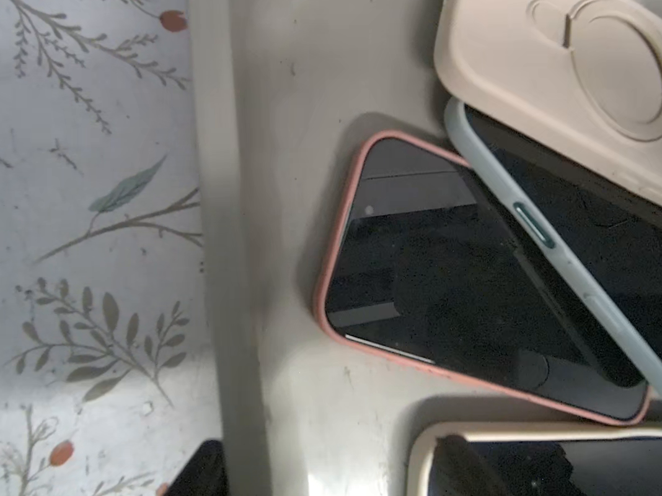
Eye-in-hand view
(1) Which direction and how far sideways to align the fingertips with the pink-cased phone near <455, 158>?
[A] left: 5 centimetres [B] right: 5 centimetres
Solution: [B]
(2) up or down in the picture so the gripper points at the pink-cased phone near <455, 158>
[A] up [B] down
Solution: [A]
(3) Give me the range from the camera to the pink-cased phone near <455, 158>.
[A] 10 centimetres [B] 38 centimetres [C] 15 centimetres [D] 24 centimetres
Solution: [C]
